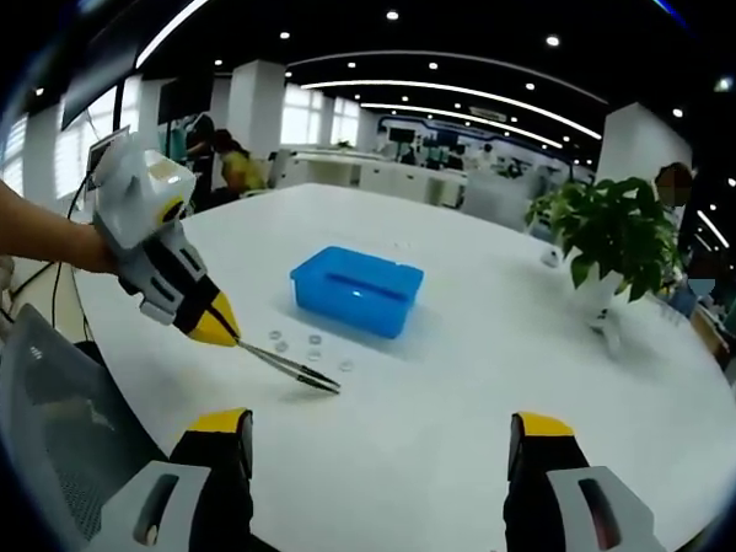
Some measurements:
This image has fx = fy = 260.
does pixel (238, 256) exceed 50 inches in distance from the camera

no

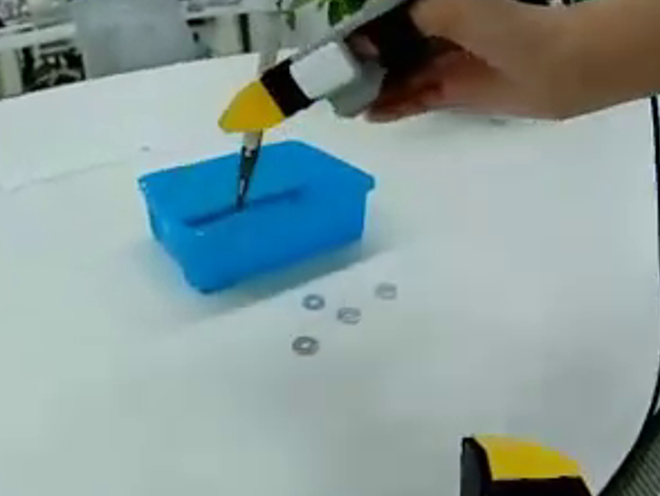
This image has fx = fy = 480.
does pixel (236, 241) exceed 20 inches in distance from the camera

no

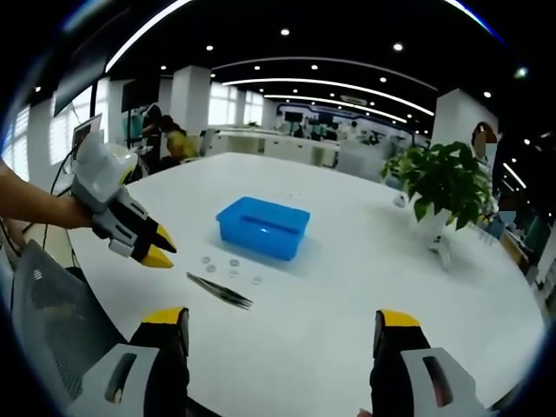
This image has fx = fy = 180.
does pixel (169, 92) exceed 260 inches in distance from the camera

no

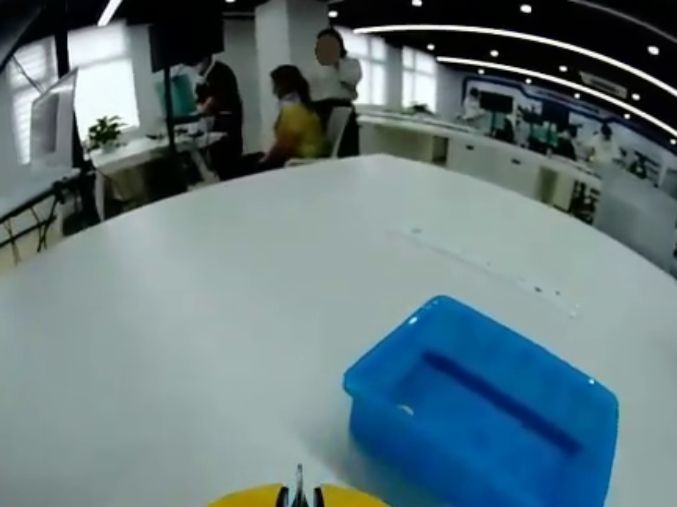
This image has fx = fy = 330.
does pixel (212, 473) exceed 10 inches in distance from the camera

no

